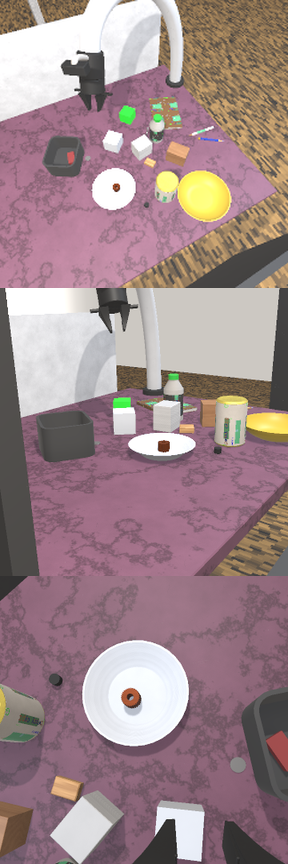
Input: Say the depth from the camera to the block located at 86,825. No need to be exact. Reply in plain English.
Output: The block located at 86,825 lies at roughly 364 mm from the camera.
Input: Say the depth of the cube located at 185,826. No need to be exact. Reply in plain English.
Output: The cube located at 185,826 lies at roughly 361 mm from the camera.
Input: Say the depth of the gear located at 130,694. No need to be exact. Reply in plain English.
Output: The gear located at 130,694 lies at roughly 433 mm from the camera.
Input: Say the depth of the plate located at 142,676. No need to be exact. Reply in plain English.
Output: The plate located at 142,676 lies at roughly 447 mm from the camera.
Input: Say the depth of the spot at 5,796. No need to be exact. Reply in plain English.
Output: The spot at 5,796 lies at roughly 456 mm from the camera.
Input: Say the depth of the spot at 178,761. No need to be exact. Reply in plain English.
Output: The spot at 178,761 lies at roughly 429 mm from the camera.
